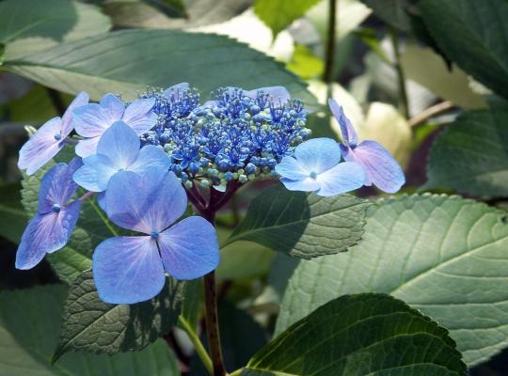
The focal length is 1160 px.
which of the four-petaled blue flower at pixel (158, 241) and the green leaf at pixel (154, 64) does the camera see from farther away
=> The green leaf sits farther back.
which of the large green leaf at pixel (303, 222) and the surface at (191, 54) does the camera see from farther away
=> The surface at (191, 54) sits farther back.
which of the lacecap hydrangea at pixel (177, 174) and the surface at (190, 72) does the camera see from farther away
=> The surface at (190, 72) sits farther back.
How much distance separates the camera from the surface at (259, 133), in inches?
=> The depth is 16.2 inches.
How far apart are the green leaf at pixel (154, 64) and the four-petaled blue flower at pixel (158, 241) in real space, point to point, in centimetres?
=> ~17.8 centimetres
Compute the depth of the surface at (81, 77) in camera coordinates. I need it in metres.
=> 0.545 metres.
